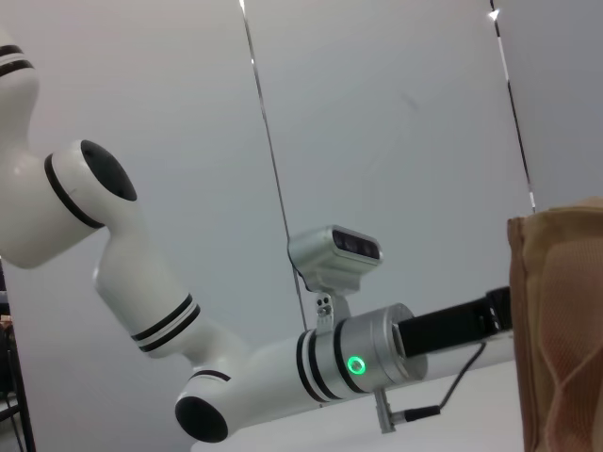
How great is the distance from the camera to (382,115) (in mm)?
900

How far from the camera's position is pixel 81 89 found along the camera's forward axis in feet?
2.738

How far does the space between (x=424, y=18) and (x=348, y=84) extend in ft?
0.543

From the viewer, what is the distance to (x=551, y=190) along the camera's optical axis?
90.2cm

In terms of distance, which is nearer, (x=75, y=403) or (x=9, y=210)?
(x=9, y=210)

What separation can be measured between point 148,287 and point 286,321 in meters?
0.423

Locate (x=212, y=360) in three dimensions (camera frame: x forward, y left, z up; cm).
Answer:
(50.5, 8.4, -11.7)

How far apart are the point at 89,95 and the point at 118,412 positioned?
1.519 feet

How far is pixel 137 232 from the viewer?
0.475 meters

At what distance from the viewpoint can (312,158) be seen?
882 mm

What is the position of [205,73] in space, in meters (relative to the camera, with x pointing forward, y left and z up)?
(0.861, 0.153, 0.231)

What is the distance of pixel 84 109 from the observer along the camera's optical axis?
2.737 feet

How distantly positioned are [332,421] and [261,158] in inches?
15.67

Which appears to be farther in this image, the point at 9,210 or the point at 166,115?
the point at 166,115

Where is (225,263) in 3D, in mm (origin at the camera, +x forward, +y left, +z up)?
(862, 125, -55)

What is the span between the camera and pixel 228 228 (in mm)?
863

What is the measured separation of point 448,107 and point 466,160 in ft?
0.295

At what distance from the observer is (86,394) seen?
0.829 m

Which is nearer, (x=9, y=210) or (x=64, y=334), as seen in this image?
(x=9, y=210)

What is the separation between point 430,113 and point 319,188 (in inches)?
8.51

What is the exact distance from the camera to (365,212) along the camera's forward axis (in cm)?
89.4
